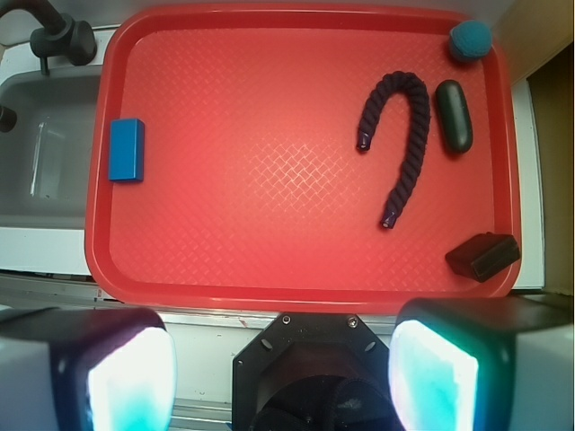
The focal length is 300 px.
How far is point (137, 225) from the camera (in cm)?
29.1
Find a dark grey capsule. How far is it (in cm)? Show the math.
Position in the image: (454, 114)
Opposite edges: (439, 120), (469, 113)
Size in the image = sqrt((469 - 439)^2 + (120 - 113)^2) = 31 px
True size ≈ 2.9 cm
Depth = focal length * true size / size in the image = 300 * 2.9 / 31 = 28.1 cm
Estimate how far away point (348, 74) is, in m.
0.303
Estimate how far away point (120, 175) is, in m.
0.284
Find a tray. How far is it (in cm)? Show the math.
Position in the image: (269, 270)
Opposite edges: (93, 152), (517, 163)
Size in the image = sqrt((517 - 93)^2 + (163 - 152)^2) = 424 px
True size ≈ 41.7 cm
Depth = focal length * true size / size in the image = 300 * 41.7 / 424 = 29.5 cm
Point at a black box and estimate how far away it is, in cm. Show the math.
Position in the image: (482, 257)
Opposite edges: (456, 273), (513, 236)
Size in the image = sqrt((513 - 456)^2 + (273 - 236)^2) = 68 px
True size ≈ 5.6 cm
Depth = focal length * true size / size in the image = 300 * 5.6 / 68 = 24.7 cm
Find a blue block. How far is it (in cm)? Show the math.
Position in the image: (126, 148)
Opposite edges: (110, 149), (143, 149)
Size in the image = 143 - 110 = 33 px
True size ≈ 3.3 cm
Depth = focal length * true size / size in the image = 300 * 3.3 / 33 = 30.0 cm
